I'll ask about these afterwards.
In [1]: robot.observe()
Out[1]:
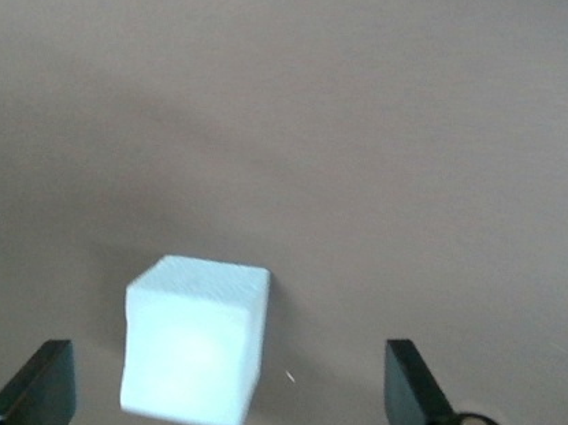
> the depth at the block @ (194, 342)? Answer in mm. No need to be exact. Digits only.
249
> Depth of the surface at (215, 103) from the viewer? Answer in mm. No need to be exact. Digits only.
283
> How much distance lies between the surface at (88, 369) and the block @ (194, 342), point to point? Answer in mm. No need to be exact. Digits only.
114
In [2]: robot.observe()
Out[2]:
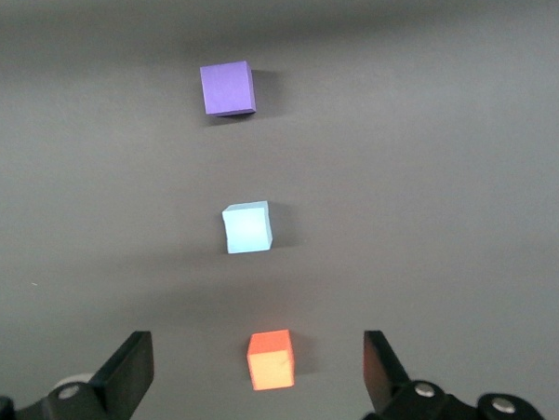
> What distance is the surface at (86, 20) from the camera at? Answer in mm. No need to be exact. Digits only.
519
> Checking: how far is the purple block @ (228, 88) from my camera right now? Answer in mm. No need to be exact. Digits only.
467
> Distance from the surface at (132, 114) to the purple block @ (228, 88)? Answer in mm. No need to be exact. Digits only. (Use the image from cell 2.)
172
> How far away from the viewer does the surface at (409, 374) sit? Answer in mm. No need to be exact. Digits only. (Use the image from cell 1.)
132
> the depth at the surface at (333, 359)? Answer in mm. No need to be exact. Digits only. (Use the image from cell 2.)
603
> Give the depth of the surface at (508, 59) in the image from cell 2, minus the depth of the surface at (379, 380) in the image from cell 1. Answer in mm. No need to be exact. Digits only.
201
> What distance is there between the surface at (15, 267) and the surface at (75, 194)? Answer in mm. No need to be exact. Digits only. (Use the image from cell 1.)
62
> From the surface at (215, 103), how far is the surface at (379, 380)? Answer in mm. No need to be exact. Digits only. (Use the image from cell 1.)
180
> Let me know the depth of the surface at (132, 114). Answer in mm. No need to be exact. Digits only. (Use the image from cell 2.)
540
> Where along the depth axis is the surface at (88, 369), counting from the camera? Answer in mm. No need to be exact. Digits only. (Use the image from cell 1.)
324
